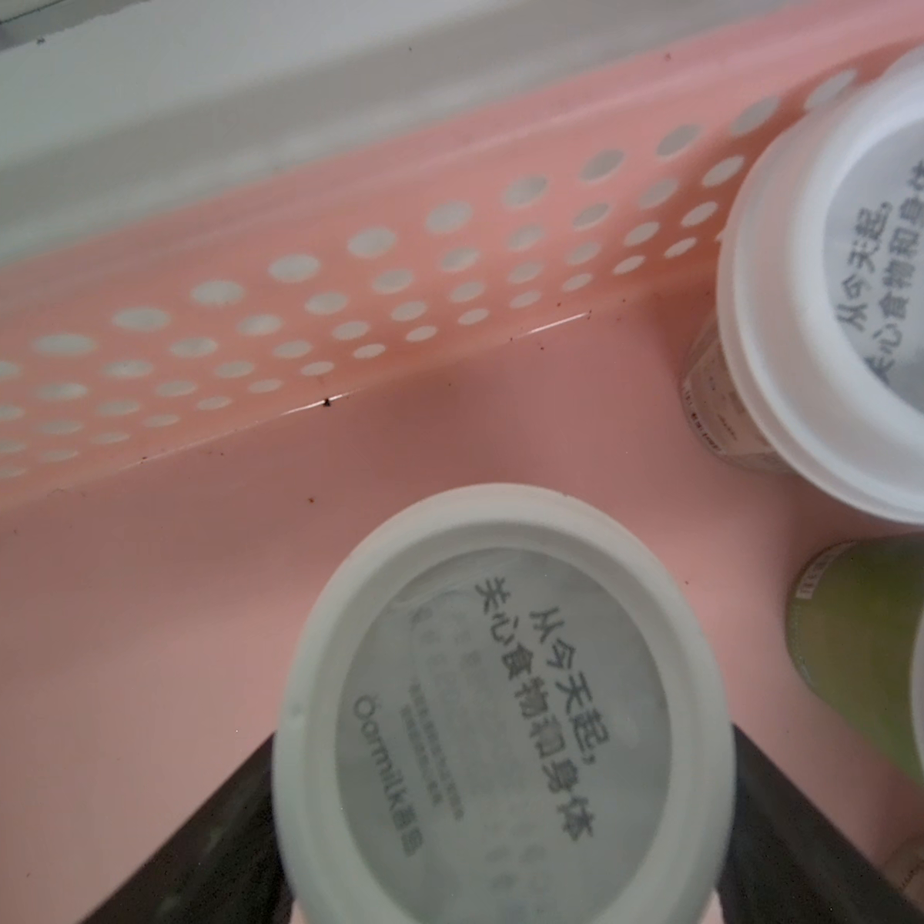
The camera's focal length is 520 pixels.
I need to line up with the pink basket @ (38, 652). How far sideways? 142mm to the left
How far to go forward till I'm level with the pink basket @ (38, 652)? 52mm
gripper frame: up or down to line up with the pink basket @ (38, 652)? down
